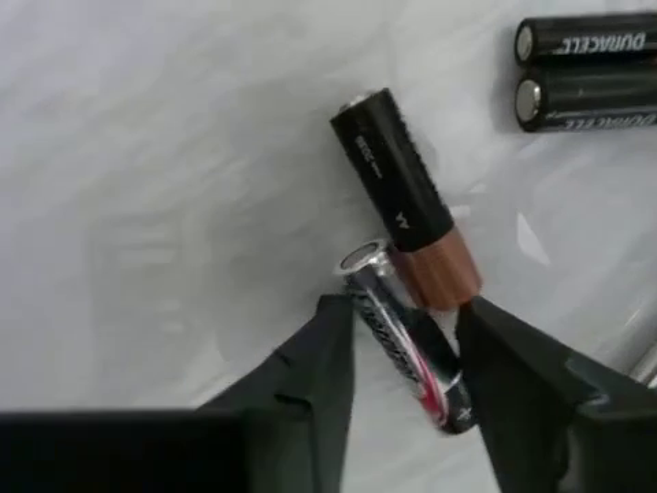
what is distance of pixel column 205, row 117 to the camera -> 9.2 centimetres
What's the z-distance of pixel column 114, row 30 from the camera? -> 8.7 centimetres
How far away does pixel column 97, row 130 sit from the point where this was shot? -> 9.1 centimetres
Guess how far pixel column 301, row 423 is from the lens. -> 6.1 centimetres
Roughly how far is pixel column 320, row 284 from pixel column 301, row 423 in the actual scene? -> 4.3 centimetres
camera to pixel column 23, row 85 distance pls -> 8.8 centimetres
Estimate the camera's range to pixel column 427, row 296. -> 9.2 centimetres
